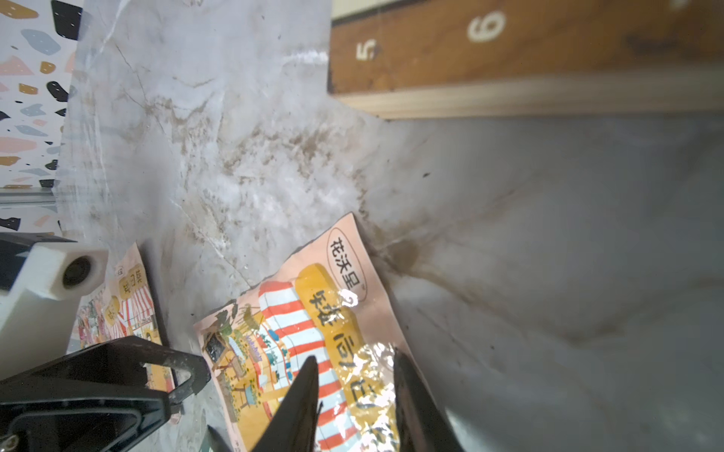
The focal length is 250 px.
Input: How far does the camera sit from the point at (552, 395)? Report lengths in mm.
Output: 69mm
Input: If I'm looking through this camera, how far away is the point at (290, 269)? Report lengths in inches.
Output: 5.0in
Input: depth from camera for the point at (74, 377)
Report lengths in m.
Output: 0.161m
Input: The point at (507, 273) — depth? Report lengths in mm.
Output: 72mm
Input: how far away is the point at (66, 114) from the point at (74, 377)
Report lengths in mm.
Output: 486mm
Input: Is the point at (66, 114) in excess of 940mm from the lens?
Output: no
